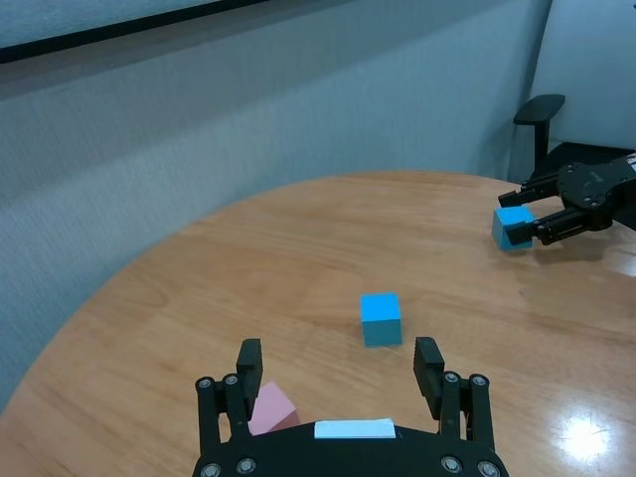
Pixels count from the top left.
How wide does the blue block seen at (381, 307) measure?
Roughly 3.0 cm.

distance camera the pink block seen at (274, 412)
Approximately 24.8 cm.

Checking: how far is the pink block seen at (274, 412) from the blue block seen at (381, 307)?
Best guess: 11.5 cm.

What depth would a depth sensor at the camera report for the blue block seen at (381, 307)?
Looks like 30.9 cm.

